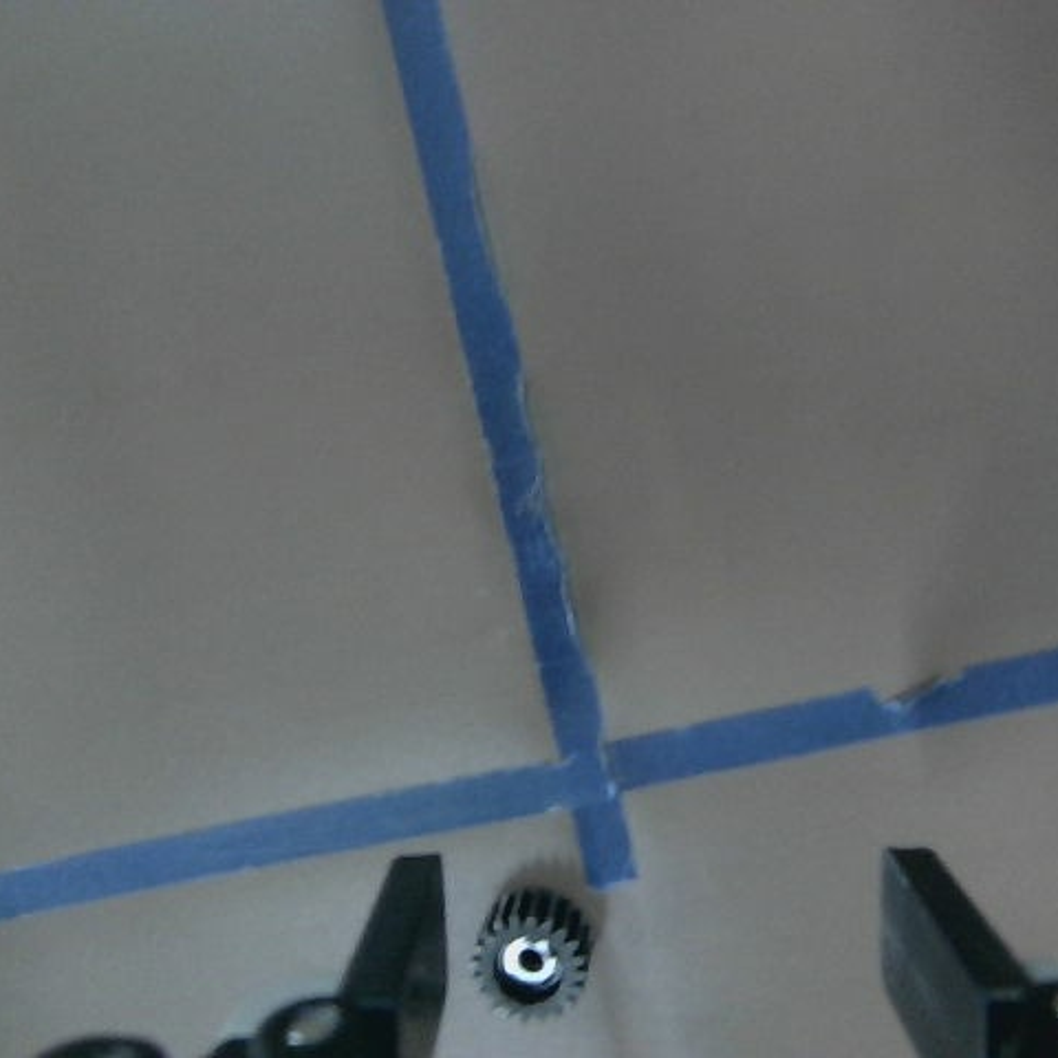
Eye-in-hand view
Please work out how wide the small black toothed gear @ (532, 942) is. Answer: 23 mm.
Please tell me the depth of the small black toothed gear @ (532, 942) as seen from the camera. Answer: 204 mm.
